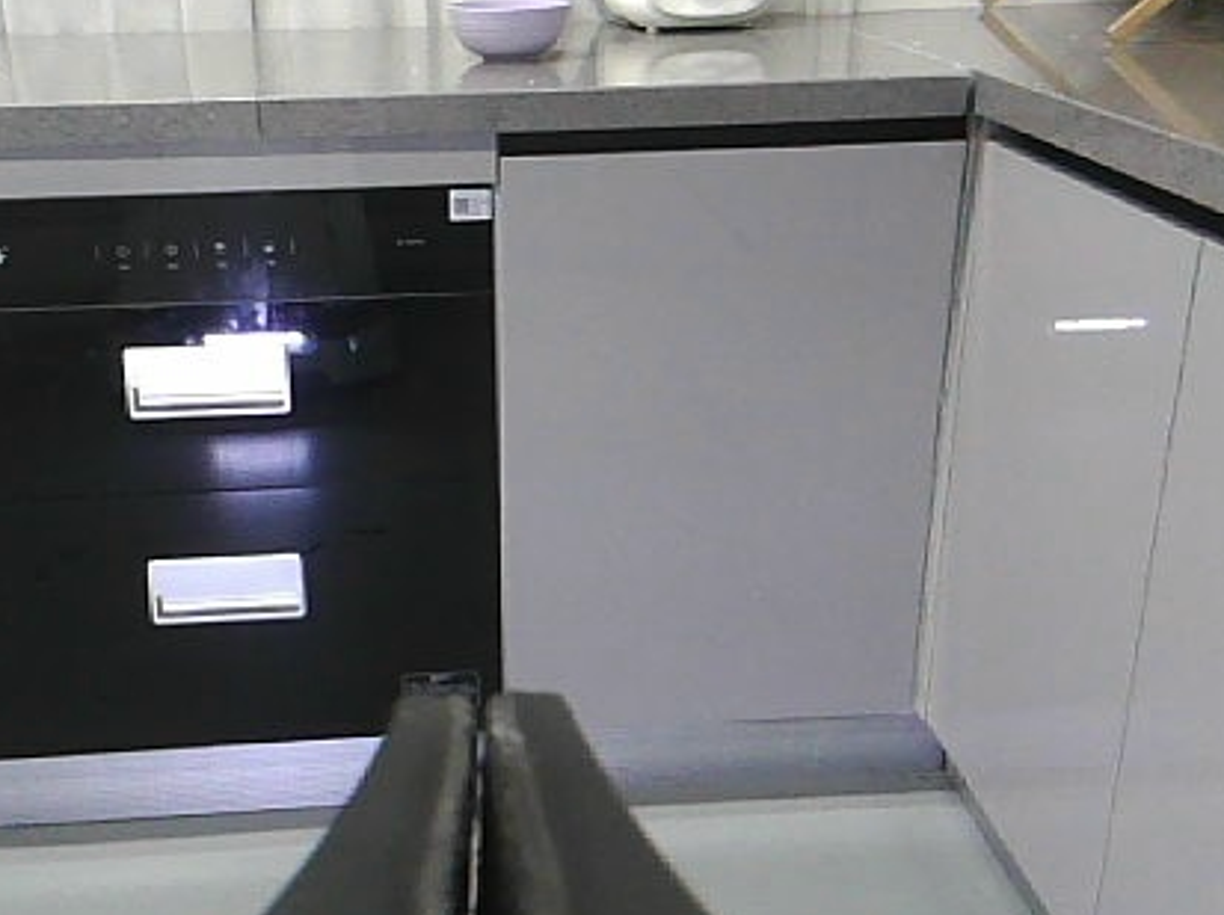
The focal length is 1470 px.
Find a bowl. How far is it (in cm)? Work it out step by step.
Position in the image: (523, 25)
Edges: (454, 28), (561, 28)
Span in the image = 561 - 454 = 107 px
True span ≈ 11.2 cm
Depth = focal length × true span / span in the image = 1470 × 11.2 / 107 = 153.9 cm
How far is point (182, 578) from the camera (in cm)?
156.0
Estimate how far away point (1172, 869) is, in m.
1.141
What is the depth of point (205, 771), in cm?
165.5
